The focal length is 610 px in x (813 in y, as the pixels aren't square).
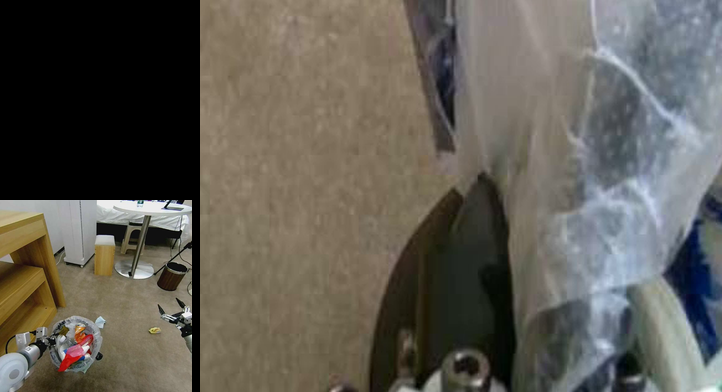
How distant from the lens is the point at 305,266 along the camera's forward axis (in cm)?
43.8

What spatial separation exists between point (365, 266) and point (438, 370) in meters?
0.348

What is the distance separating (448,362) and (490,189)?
32 mm

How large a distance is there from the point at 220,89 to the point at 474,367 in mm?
413

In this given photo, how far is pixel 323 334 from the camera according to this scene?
426 millimetres

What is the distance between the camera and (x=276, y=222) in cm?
44.3

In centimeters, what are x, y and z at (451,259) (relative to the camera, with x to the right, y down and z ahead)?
(-0.2, 1.0, 12.0)

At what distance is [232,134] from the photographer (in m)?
0.456

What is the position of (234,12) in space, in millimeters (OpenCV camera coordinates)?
(-185, -112, 491)

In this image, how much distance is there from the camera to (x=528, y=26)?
0.379 feet

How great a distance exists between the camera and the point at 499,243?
12.1cm

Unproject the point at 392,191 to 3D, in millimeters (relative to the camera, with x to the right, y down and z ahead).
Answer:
(-54, -2, 479)

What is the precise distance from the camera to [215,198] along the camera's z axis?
0.435m

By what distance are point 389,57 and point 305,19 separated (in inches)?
2.92

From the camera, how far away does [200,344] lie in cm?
39.8

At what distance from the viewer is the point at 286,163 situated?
0.461m
